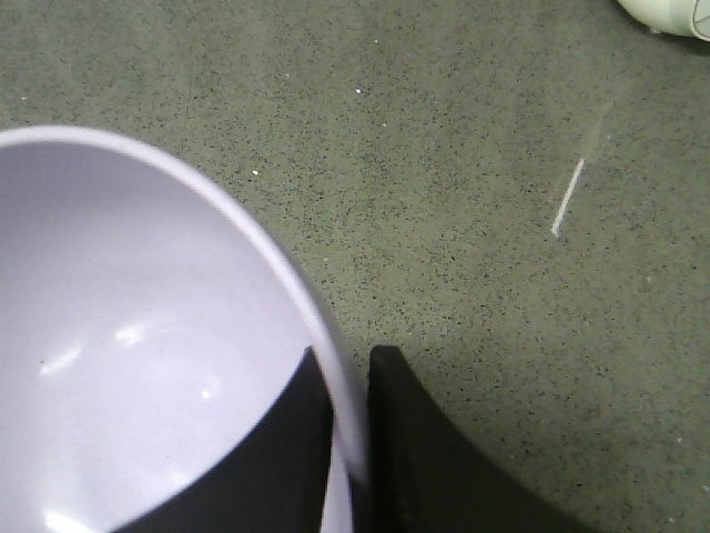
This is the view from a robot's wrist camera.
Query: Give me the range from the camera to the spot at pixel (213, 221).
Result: 0.145 m, roughly.
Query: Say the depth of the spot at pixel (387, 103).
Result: It's roughly 0.500 m from the lens.
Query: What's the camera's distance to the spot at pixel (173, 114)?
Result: It's about 0.502 m away.
